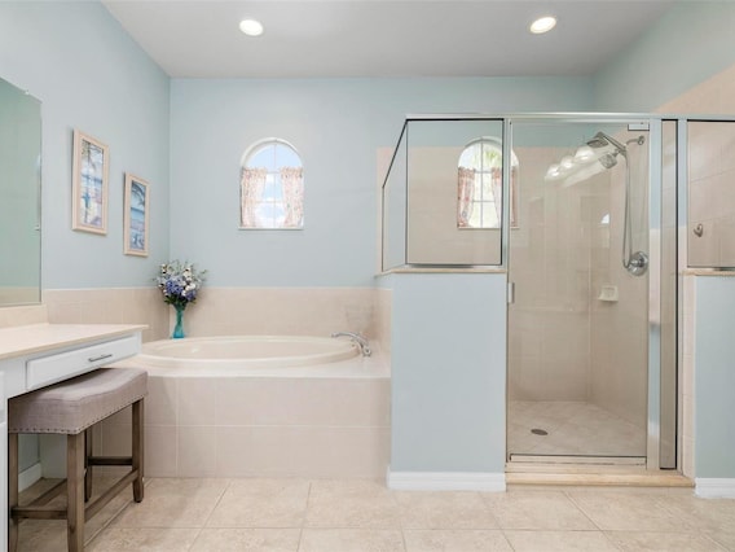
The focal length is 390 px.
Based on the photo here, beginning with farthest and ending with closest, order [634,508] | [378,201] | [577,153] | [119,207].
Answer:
1. [378,201]
2. [119,207]
3. [577,153]
4. [634,508]

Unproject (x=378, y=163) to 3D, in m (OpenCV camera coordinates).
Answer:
(0.09, -0.95, 3.31)

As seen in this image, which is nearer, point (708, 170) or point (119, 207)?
point (708, 170)

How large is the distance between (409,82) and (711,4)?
74.5 inches

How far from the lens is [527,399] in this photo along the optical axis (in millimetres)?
2048

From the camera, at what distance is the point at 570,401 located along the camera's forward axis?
7.19ft

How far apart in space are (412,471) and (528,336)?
888mm

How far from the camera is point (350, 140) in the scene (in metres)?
3.32

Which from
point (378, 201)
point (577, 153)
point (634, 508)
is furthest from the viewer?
point (378, 201)

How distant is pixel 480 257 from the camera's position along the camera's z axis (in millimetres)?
2002

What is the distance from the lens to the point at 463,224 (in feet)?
7.45

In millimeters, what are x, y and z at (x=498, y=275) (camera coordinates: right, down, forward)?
(633, -3, 1914)

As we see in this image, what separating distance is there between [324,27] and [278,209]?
4.61 feet

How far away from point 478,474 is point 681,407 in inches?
41.7

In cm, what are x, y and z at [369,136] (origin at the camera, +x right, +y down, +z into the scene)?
(1, -119, 332)

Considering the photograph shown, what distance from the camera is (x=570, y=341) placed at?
84.3 inches

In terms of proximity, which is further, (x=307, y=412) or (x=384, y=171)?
(x=384, y=171)

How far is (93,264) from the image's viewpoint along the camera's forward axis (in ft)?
7.42

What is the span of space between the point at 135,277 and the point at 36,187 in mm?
993

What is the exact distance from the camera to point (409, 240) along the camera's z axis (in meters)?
2.11

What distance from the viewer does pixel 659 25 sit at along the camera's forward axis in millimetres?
2627

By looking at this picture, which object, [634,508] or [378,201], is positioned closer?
[634,508]

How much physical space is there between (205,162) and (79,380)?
2293mm
